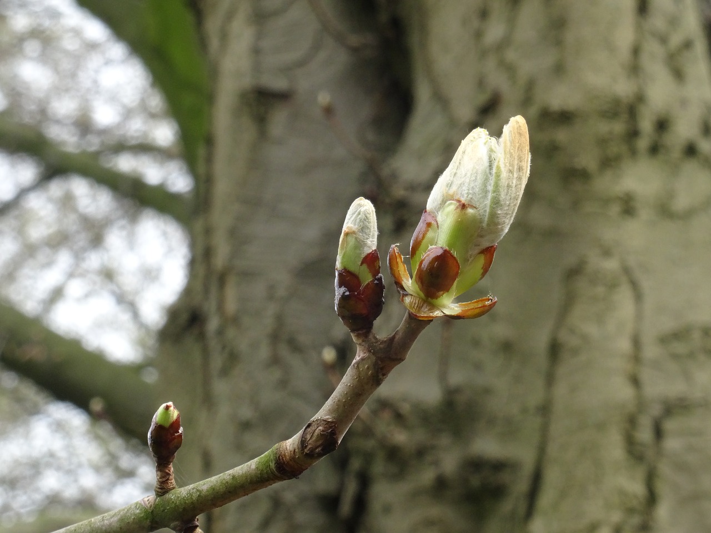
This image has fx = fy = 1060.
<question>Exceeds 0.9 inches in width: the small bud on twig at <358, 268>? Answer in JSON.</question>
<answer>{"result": false}</answer>
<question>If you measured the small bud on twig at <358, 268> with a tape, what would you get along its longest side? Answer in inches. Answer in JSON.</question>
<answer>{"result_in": 1.1}</answer>
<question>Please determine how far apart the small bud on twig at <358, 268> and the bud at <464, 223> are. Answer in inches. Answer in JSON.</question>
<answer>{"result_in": 1.0}</answer>
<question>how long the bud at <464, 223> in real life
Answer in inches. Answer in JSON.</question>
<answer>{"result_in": 1.8}</answer>
